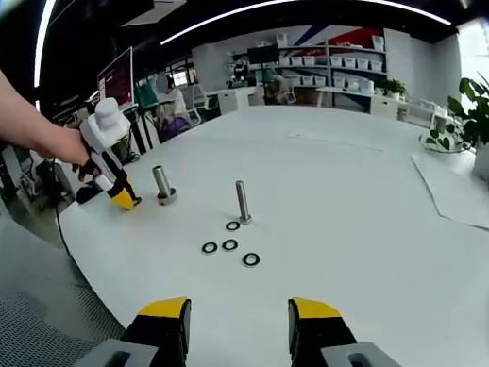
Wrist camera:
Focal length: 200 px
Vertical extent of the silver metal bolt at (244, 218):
5cm
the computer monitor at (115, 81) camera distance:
59cm
